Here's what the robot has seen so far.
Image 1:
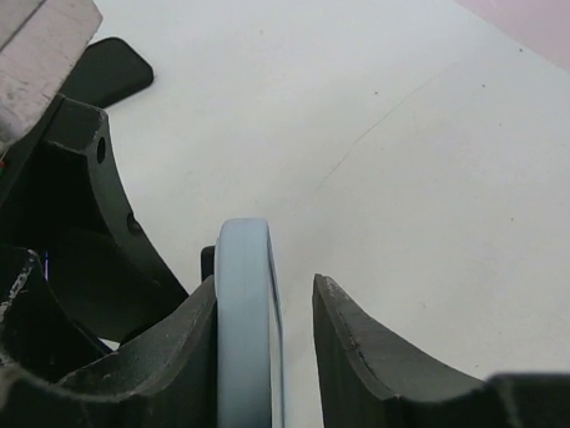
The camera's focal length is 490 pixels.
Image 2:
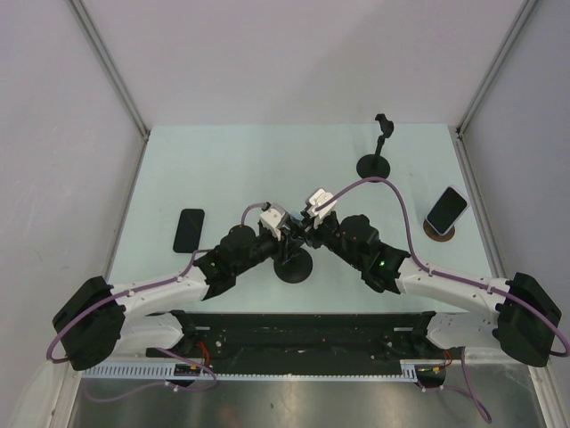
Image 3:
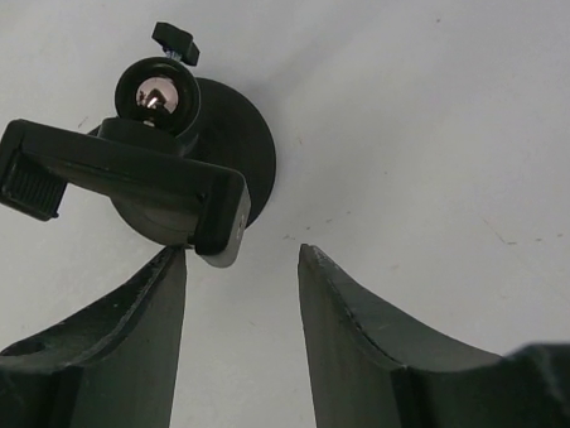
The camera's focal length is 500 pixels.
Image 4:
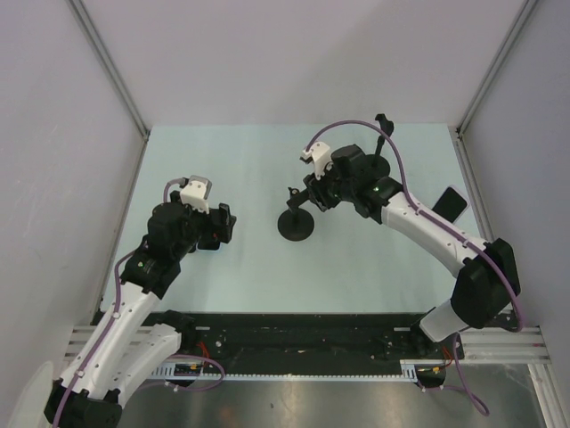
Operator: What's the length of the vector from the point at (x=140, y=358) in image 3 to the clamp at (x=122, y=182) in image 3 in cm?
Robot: 6.5 cm
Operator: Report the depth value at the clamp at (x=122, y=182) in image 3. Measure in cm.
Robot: 13.6 cm
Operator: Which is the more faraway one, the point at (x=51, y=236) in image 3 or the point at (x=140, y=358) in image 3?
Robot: the point at (x=51, y=236) in image 3
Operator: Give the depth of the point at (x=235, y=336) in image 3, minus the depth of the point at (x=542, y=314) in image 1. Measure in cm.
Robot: -6.4 cm
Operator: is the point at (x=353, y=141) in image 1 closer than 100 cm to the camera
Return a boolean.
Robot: true
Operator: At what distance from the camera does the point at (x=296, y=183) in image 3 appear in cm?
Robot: 33.7 cm
